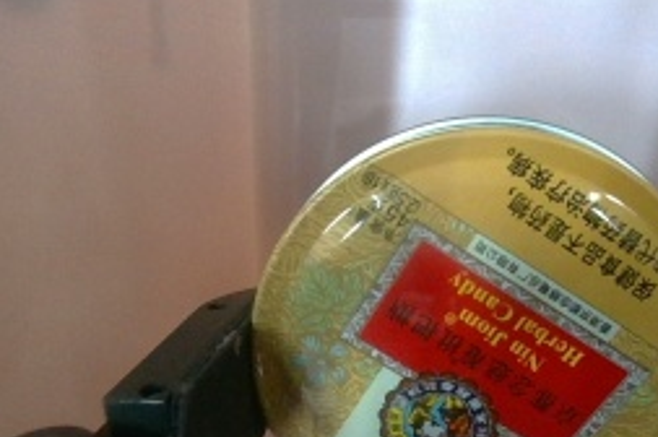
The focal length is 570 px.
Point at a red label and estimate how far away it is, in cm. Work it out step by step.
Position in the image: (448, 326)
Edge pixels: (391, 288), (588, 415)
Span in pixels = sqrt((588 - 391)**2 + (415 - 288)**2) = 234 px
Physical span ~ 3.5 cm
Depth = focal length * physical span / span in pixels = 570 * 3.5 / 234 = 8.5 cm
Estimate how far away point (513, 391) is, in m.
0.083
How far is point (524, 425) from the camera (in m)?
0.084
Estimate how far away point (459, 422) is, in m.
0.085
